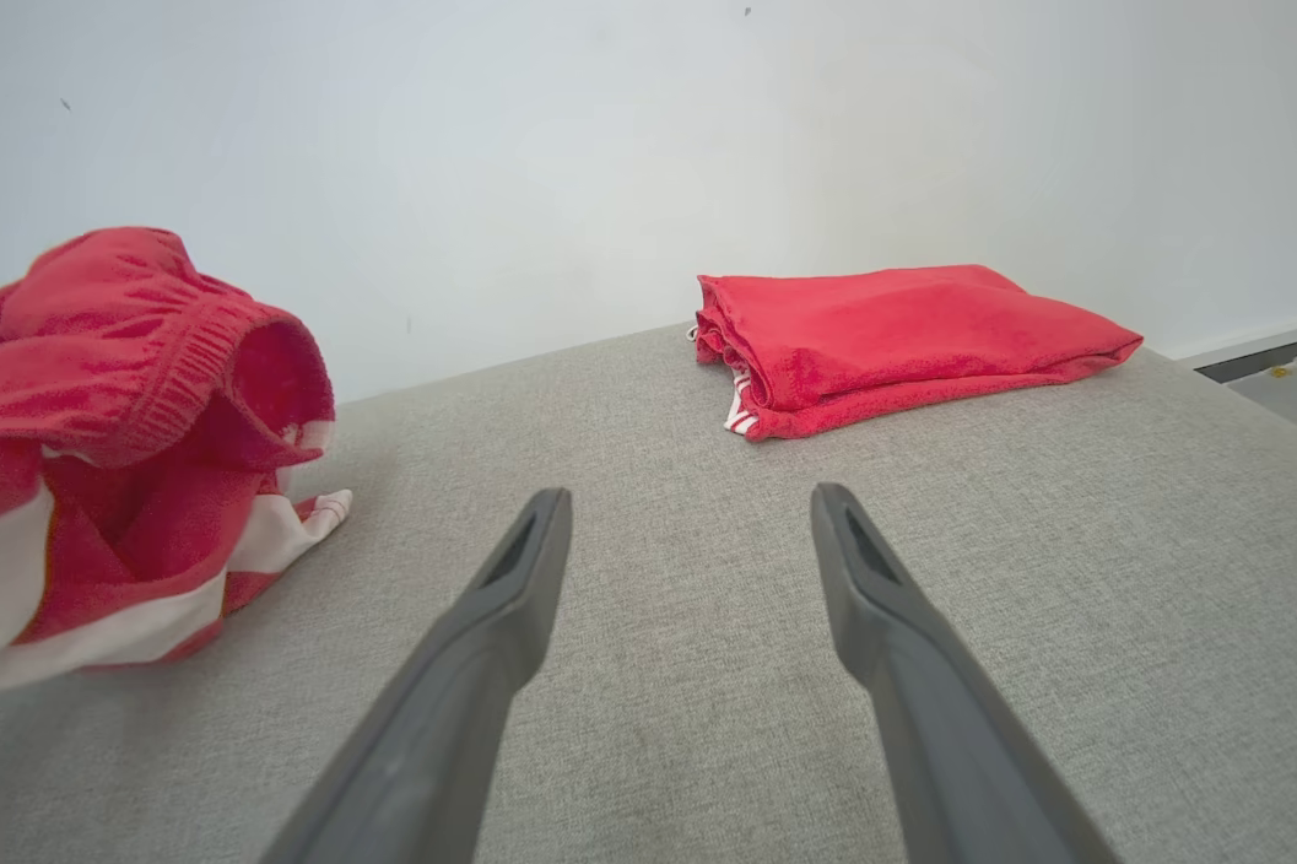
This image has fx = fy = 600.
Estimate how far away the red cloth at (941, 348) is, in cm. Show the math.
Real size ~ 23.3 cm
Opposite edges: (699, 359), (1141, 340)
Apparent size = sqrt((1141 - 699)**2 + (359 - 340)**2) = 442 px
Depth = focal length * real size / apparent size = 600 * 23.3 / 442 = 31.6 cm
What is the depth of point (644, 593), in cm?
22.2
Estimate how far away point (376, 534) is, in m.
0.271
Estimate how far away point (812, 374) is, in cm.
28.3
